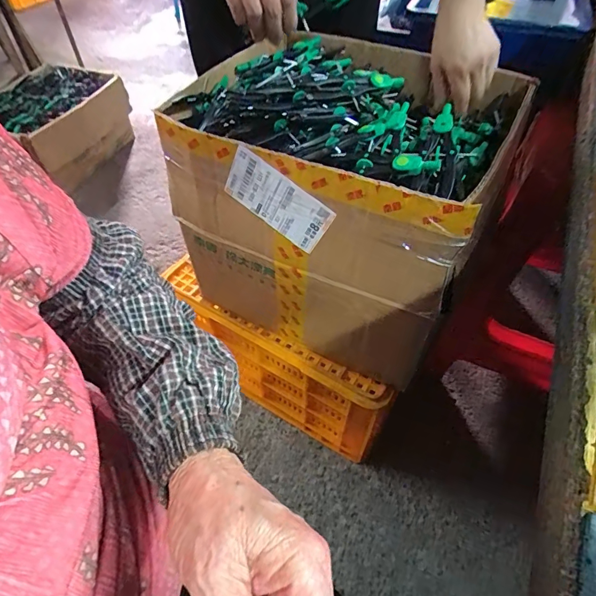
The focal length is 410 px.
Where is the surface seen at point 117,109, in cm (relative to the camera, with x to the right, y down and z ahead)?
(-72.1, -75.3, 162.8)

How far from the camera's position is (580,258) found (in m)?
0.302

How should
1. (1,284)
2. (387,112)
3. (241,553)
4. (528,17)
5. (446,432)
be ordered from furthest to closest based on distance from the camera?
(446,432) → (528,17) → (387,112) → (1,284) → (241,553)

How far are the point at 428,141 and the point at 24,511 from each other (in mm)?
467

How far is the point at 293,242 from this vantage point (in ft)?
1.654

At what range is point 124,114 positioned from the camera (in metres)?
1.661

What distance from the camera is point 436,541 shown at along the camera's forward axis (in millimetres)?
747

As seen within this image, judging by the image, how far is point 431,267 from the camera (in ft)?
1.415

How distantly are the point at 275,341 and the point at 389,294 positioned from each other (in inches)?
10.97

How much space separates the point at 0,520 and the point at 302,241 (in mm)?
389

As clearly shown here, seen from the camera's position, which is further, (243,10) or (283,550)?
(243,10)

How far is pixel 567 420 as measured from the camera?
230mm

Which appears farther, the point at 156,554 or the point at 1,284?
the point at 156,554

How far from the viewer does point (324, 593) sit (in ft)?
0.578

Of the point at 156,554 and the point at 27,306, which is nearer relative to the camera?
the point at 27,306

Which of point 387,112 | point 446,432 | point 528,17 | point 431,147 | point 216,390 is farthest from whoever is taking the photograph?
point 446,432

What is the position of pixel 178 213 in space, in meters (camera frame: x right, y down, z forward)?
(-0.174, -0.123, 0.594)

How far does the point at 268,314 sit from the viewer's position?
666mm

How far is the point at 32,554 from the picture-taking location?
0.580 ft

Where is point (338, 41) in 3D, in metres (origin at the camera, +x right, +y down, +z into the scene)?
(0.068, -0.425, 0.676)

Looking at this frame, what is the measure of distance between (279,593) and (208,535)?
0.128 feet

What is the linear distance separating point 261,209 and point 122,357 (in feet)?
0.897

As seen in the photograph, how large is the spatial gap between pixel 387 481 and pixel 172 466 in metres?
0.709
